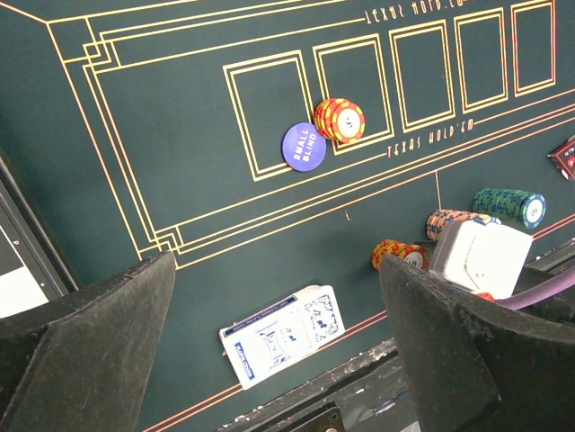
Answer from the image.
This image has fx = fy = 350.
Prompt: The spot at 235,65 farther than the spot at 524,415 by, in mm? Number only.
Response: 251

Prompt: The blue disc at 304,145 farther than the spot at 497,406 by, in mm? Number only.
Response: 282

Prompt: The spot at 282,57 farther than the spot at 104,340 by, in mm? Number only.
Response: 237

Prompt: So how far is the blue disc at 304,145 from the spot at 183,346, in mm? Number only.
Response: 233

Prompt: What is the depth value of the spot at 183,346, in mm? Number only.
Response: 350

